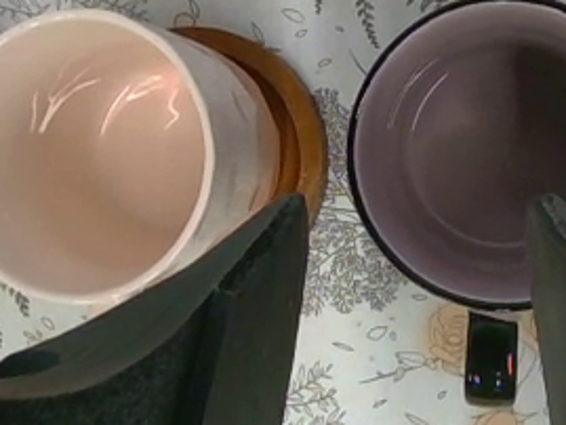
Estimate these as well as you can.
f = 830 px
depth to the pale pink cup at (x=87, y=150) = 336 mm
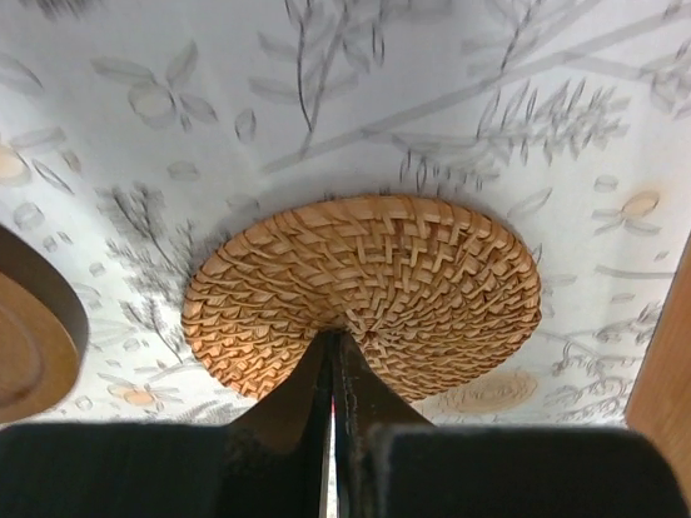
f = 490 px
depth to the orange compartment tray at (x=682, y=348) = 155 mm
